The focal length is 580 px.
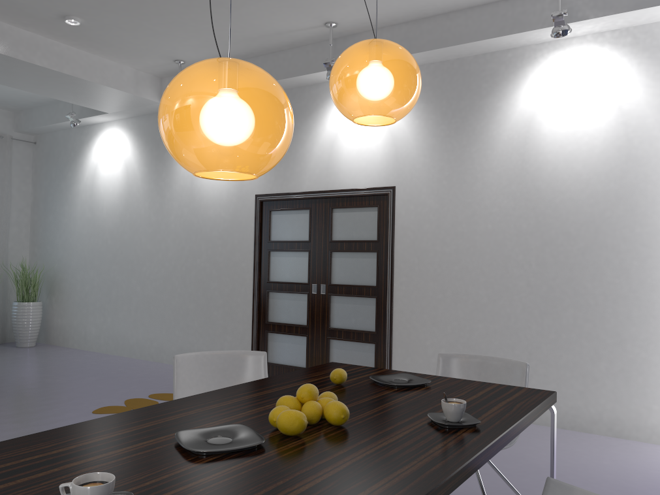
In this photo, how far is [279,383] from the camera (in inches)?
97.2

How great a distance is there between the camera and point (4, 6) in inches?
201

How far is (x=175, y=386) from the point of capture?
2990 millimetres

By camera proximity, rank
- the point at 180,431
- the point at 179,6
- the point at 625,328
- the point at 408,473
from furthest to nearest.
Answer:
the point at 179,6
the point at 625,328
the point at 180,431
the point at 408,473

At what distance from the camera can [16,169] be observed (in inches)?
349

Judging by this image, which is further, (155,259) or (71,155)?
(71,155)

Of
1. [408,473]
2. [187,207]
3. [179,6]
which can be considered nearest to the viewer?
[408,473]

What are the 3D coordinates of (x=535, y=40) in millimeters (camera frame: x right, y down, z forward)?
(1715, -1729, 4831)

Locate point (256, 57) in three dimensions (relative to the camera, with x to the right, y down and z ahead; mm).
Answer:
(-793, -2045, 6227)

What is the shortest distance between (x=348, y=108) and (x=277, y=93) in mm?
756

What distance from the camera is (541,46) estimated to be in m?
4.89

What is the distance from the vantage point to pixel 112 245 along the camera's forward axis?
7.92 metres

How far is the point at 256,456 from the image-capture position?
1539 mm

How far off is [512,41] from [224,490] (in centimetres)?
459

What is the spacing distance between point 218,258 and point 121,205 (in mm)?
1940

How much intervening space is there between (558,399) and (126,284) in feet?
18.2

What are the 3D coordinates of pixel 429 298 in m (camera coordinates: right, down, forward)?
(0.92, 0.47, 5.36)

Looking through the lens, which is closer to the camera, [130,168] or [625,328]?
[625,328]

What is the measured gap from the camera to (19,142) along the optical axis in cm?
891

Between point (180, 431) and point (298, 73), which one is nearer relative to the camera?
point (180, 431)

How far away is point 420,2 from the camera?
485cm

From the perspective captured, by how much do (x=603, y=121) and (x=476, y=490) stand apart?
119 inches

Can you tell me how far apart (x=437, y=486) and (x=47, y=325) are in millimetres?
8630
